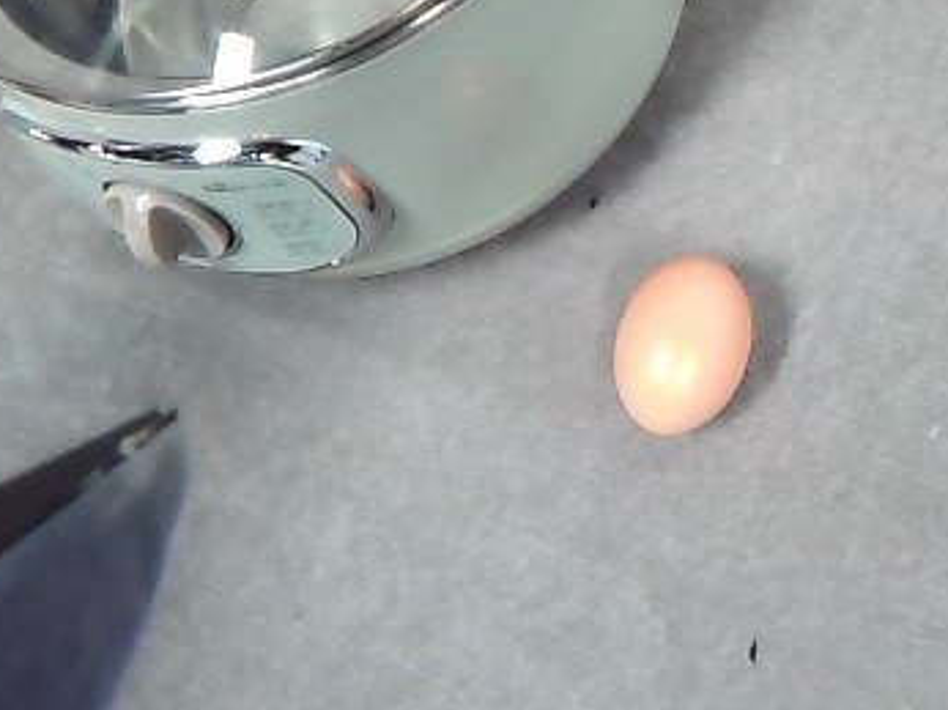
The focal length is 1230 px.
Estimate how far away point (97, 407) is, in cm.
45.4
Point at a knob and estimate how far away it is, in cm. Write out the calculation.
Position in the image: (168, 228)
Opposite edges: (116, 224), (228, 224)
Size in the image = 228 - 116 = 112 px
True size: about 3.3 cm
Depth = focal length * true size / size in the image = 1230 * 3.3 / 112 = 36.2 cm
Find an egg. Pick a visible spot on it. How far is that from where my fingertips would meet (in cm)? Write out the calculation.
Where the fingertips would meet: pixel (637, 442), depth: about 13.4 cm
Egg: pixel (686, 330), depth: about 38.6 cm
Forward = object depth - fingertip depth = 38.6 - 13.4 = 25.2 cm
Right of the fingertips: about 1.5 cm
Down from the fingertips: about 1.4 cm
Straight-line distance = sqrt(forward^2 + right^2 + down^2) = sqrt(25.2^2 + 1.5^2 + 1.4^2) = 25.3 cm
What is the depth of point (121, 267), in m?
0.479
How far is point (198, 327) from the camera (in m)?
0.461
